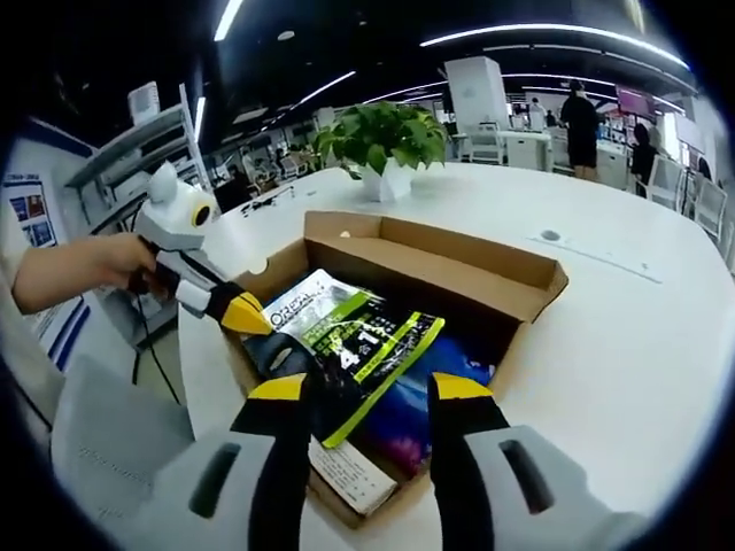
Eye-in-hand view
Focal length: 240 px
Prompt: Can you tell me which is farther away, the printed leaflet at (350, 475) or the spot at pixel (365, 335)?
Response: That's the spot at pixel (365, 335).

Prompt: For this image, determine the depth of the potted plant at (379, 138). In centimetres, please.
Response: The camera is 53.5cm from the potted plant at (379, 138).

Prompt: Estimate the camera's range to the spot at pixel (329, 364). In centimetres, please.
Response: Roughly 16.4cm from the viewpoint.

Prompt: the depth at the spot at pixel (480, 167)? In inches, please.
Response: Maybe 34.6in.

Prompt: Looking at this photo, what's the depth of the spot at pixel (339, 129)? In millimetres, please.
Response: Around 562mm.

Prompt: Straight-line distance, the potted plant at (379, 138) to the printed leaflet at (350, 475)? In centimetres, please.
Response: About 62.2cm.

